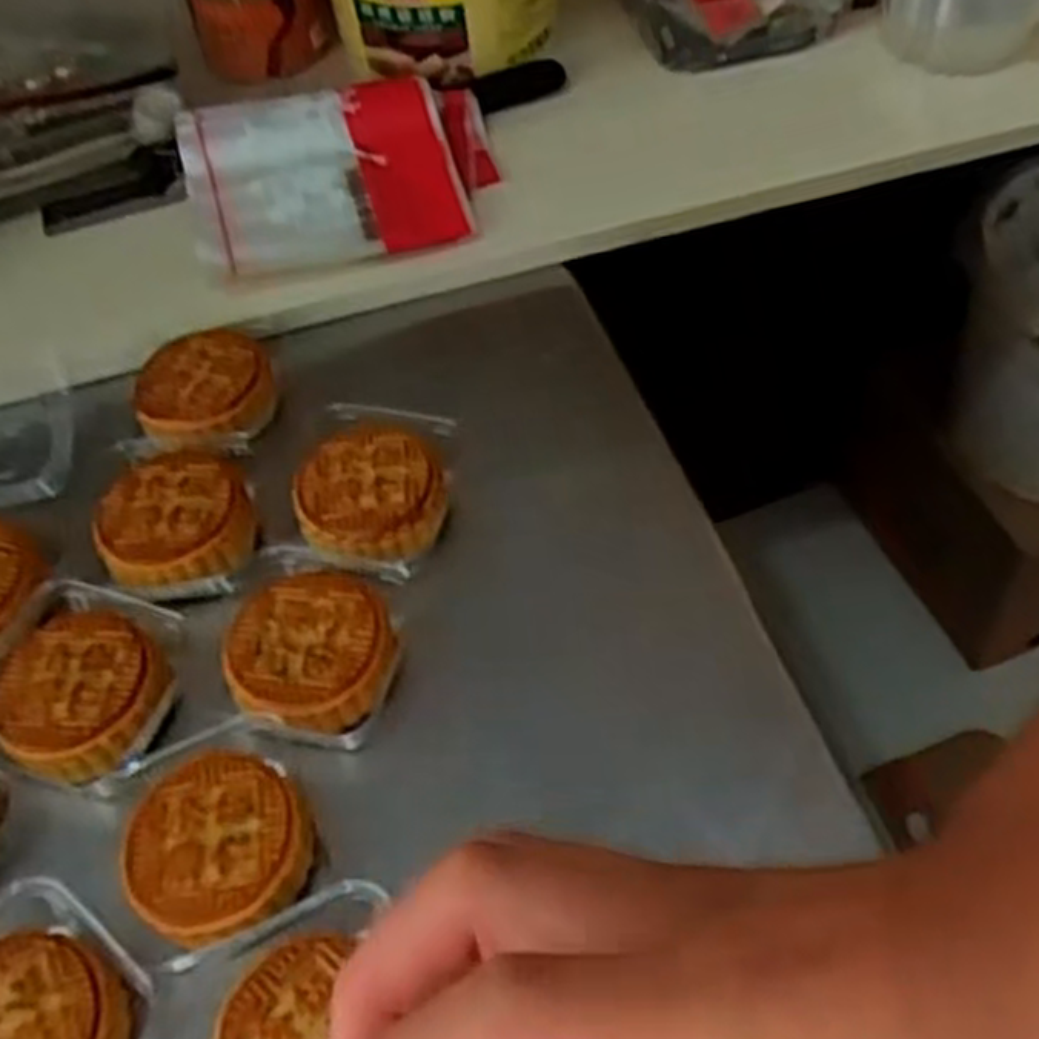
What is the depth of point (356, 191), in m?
0.636
